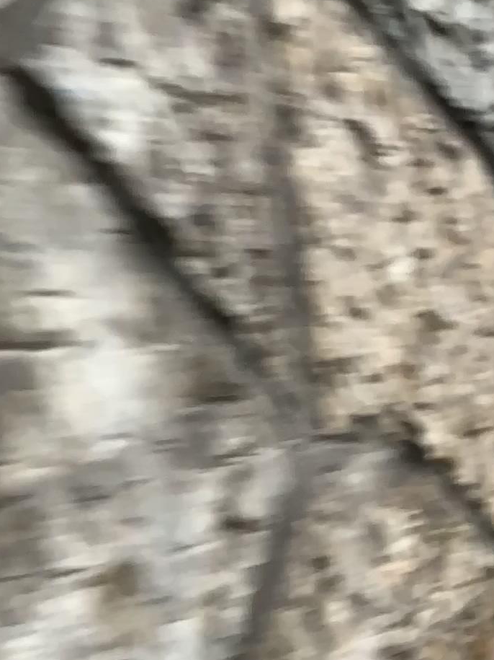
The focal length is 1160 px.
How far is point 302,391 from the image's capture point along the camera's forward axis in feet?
2.46

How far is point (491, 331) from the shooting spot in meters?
0.90

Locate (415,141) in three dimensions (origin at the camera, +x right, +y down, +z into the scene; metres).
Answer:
(0.12, -0.14, 0.83)

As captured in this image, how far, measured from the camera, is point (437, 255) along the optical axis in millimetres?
850

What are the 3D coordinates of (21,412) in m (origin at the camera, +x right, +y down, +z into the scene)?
(-0.12, 0.04, 0.61)

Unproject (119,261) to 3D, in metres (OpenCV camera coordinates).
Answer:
(-0.07, -0.04, 0.65)

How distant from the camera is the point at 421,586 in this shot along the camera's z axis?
84cm

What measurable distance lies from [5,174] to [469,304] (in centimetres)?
41

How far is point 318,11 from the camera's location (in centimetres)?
76

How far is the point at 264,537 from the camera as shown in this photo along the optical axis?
0.72 m

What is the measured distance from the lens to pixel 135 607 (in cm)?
65

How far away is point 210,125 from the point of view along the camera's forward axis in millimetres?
691

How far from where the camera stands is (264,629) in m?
0.72
